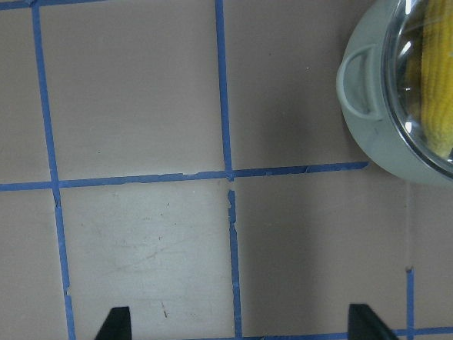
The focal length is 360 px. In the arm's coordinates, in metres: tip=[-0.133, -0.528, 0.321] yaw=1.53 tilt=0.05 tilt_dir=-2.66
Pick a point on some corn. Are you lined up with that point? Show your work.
Corn: pixel (436, 73)
Spot straight below the gripper: (225, 211)
Error right in the picture ≈ 0.223 m
Error up in the picture ≈ 0.156 m
Picture right, in the arm's axes = (cos(yaw), sin(yaw)) = (cos(1.53), sin(1.53)) = (0.041, 0.999)
Picture up, in the arm's axes = (-sin(yaw), cos(yaw)) = (-0.999, 0.041)
Move = error right × picture right + error up × picture up = 0.223 × (0.041, 0.999) + 0.156 × (-0.999, 0.041) = (-0.147, 0.229) m
Target = tip + move = (-0.133, -0.528) + (-0.147, 0.229) = (-0.280, -0.299) m
Distance to move = √((-0.147)² + 0.229²) = 0.272 m
Lined up (within 0.02 m)? 0.272 ≥ 0.02, so no
